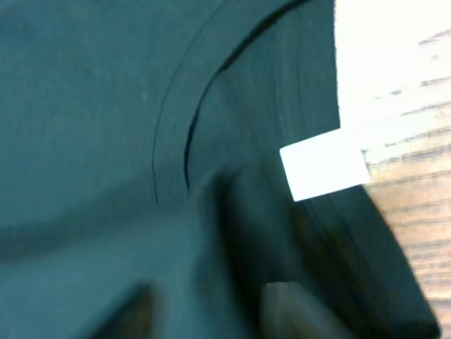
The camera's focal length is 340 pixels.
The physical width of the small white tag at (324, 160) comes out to 38 millimetres.
